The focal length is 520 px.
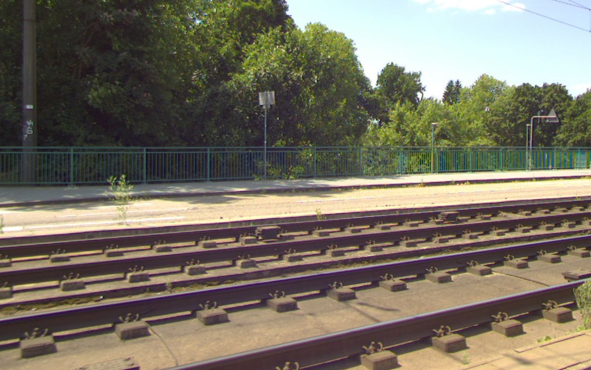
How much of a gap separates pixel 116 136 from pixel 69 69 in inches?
149

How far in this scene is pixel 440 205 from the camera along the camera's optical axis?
11455mm

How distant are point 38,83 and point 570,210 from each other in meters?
18.4

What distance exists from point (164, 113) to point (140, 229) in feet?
48.7

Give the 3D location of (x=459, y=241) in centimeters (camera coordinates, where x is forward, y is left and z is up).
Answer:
(804, -254, -83)

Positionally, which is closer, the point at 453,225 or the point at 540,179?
the point at 453,225

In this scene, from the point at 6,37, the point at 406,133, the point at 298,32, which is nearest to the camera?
the point at 6,37

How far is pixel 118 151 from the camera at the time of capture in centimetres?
1948

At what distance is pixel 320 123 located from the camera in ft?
87.5

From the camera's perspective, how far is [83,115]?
21.2 metres

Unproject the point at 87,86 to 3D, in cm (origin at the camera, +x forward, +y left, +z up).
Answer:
(2075, 829, 379)

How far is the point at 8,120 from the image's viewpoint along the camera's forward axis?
1986cm

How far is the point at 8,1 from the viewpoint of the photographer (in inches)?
828

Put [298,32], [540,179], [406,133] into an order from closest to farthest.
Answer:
[540,179] < [298,32] < [406,133]

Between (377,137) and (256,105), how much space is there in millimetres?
38134

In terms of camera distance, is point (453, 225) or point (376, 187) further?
point (376, 187)

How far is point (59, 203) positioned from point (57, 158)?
7517 mm

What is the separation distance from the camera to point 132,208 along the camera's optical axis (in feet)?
39.5

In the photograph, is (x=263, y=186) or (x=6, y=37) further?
(x=6, y=37)

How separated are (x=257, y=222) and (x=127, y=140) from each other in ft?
50.6

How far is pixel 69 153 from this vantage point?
20363 mm

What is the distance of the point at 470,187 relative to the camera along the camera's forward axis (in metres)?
17.6

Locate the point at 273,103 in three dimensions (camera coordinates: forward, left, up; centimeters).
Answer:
(2260, 97, 343)
